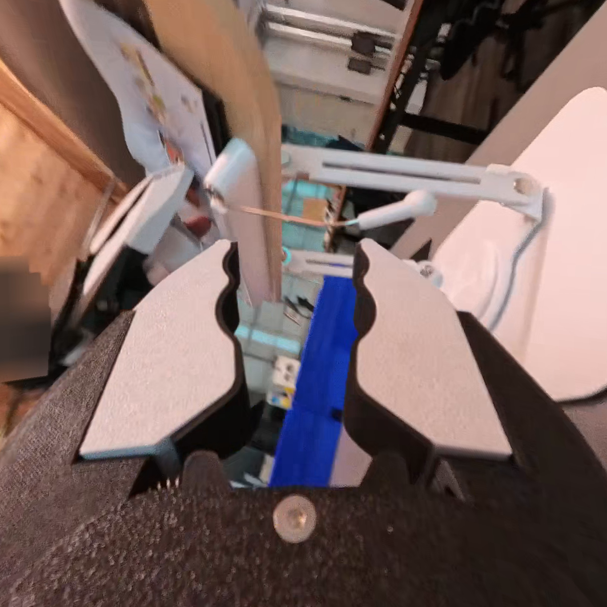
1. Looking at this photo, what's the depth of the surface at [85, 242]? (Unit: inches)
144.2 inches
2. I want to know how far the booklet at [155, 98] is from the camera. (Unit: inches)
6.4 inches
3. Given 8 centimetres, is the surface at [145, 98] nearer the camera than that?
No
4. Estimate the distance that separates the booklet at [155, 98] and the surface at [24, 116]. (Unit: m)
3.460 metres
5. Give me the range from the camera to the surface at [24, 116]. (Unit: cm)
257.2 centimetres
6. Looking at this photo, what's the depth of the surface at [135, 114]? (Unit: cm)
19.7 centimetres
